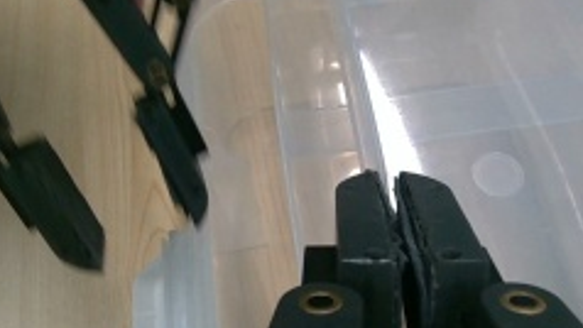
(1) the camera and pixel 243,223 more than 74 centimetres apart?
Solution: no
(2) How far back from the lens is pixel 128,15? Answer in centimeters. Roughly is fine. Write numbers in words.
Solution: fifteen centimetres
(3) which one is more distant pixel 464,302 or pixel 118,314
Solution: pixel 118,314
